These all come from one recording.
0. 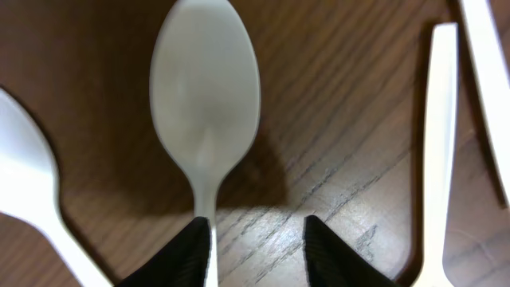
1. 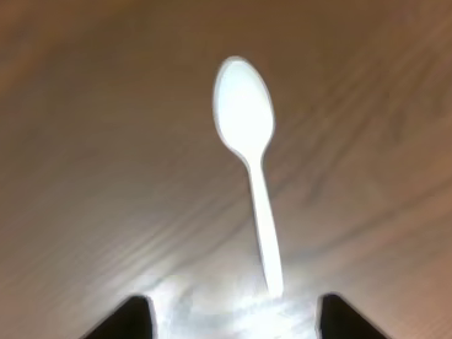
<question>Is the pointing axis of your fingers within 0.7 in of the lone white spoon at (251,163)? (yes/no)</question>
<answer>no</answer>
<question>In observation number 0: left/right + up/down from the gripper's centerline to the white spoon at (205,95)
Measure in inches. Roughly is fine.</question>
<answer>left: 1 in / up: 2 in</answer>
